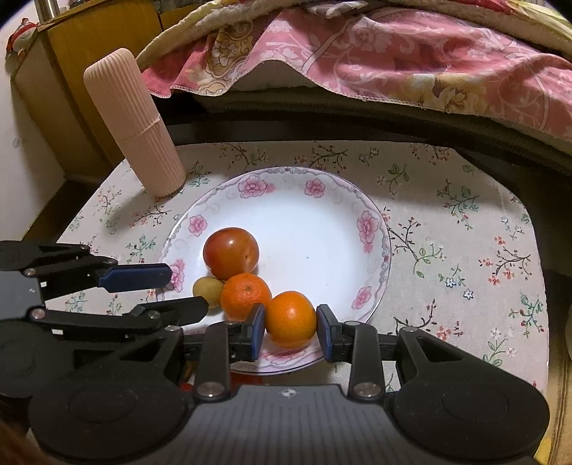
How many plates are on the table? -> There is one plate on the table.
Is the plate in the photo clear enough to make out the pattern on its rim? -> Yes, the plate is in good focus and the pattern on its rim is easy to see.
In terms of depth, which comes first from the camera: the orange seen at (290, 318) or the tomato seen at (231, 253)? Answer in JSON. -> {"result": "orange"}
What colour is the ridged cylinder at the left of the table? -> Pale pink or peach
